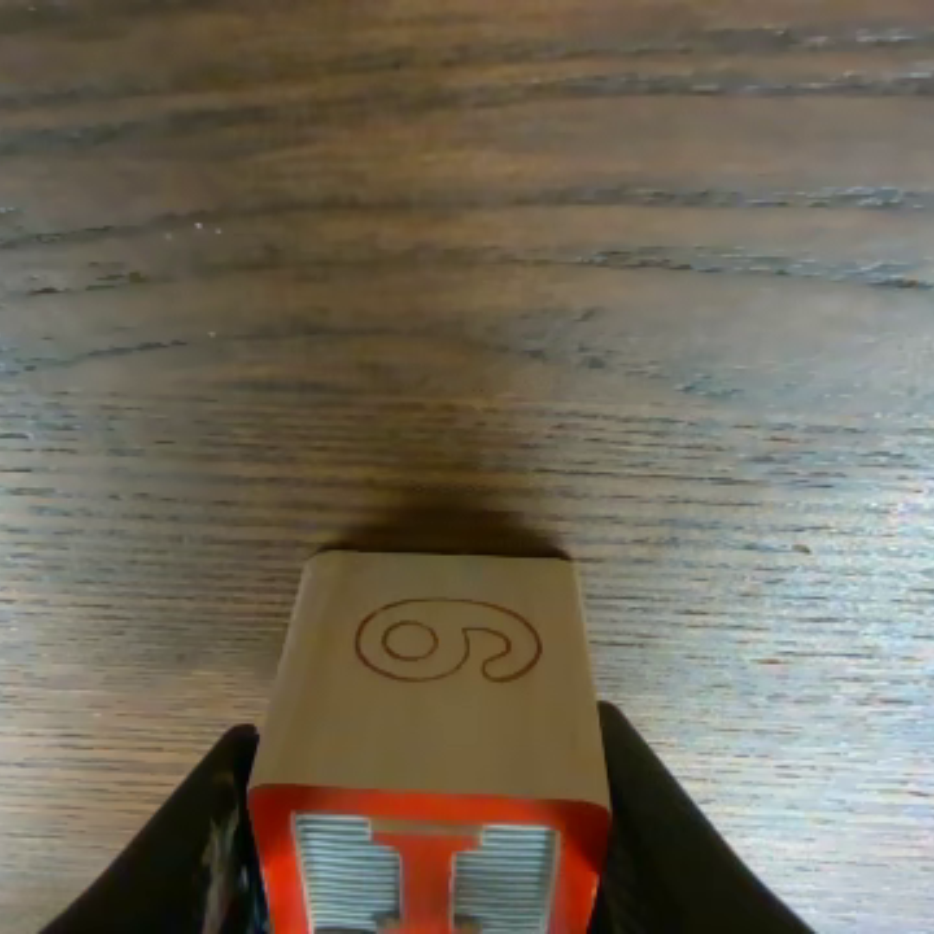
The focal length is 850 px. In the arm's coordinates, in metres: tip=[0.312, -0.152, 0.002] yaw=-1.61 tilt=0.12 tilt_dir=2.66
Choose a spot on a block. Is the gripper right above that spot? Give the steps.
Block: at (431, 813)
Where the gripper would land: (399, 684)
Gap right in the picture ≈ 0.004 m
Gap up in the picture ≈ 0.018 m (measured in the arm's xy plane; from this camera angle, the point appears below the landing spot)
Picture right, in the arm's axes = (cos(yaw), sin(yaw)) = (cos(-1.61), sin(-1.61)) = (-0.039, -0.999)
Picture up, in the arm's axes = (-sin(yaw), cos(yaw)) = (0.999, -0.039)
Move = gap right × picture right + gap up × picture up = 0.004 × (-0.039, -0.999) + 0.018 × (0.999, -0.039) = (0.018, -0.005) m
Target = tip + move = (0.312, -0.152) + (0.018, -0.005) = (0.330, -0.157) m
Distance to move = √(0.018² + (-0.005)²) = 0.019 m
Lined up (within 0.02 m)? 0.019 < 0.02, so yes
